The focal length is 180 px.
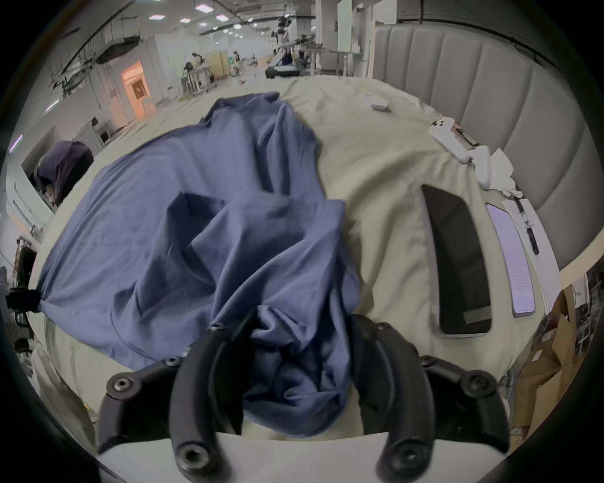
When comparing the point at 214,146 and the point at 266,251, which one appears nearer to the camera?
the point at 266,251

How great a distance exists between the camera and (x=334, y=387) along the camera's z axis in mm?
85

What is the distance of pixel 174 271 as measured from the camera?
130 millimetres

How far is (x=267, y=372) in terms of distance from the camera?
88mm

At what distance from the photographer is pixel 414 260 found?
0.132 metres

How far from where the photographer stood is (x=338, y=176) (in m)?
0.184

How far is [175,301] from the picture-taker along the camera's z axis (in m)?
0.125

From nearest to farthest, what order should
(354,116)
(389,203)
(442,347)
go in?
(442,347)
(389,203)
(354,116)

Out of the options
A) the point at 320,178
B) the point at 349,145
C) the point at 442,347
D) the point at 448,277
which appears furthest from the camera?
the point at 349,145

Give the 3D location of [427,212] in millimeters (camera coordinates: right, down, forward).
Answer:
(126, -29, 150)

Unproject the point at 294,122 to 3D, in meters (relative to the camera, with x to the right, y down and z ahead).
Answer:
(-0.012, -0.173, 0.221)

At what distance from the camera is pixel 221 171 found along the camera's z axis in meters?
0.197

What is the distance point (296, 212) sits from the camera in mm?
146

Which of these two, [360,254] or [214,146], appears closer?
[360,254]

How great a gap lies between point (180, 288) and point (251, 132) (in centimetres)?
22.4

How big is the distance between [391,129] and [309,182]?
22.7 cm

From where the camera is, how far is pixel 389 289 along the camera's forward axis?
12.1cm

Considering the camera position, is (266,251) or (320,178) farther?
(320,178)

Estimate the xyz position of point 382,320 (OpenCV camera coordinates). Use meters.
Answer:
(0.056, 0.055, 0.110)

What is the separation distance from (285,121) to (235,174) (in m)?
0.127

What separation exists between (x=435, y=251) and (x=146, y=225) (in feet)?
1.014

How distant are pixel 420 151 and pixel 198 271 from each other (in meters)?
0.340
